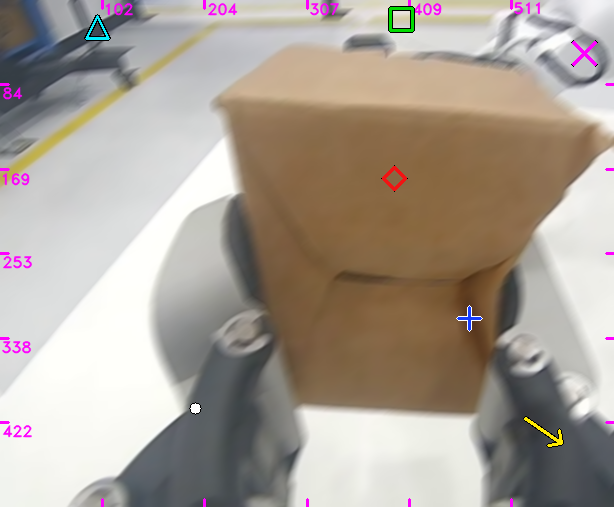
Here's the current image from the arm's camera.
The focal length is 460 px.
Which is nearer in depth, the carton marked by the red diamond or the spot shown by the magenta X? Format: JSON {"value": "carton marked by the red diamond"}
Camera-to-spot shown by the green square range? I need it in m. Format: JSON {"value_m": 2.804}
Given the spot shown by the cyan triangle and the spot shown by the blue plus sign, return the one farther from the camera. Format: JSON {"value": "spot shown by the cyan triangle"}
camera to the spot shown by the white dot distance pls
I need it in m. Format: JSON {"value_m": 0.081}
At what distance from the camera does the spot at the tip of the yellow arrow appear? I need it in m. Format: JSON {"value_m": 0.068}
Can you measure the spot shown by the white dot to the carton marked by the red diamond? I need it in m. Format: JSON {"value_m": 0.056}
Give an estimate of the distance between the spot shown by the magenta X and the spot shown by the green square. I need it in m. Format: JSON {"value_m": 2.839}
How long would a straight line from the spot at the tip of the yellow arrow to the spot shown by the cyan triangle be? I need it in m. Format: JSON {"value_m": 3.877}
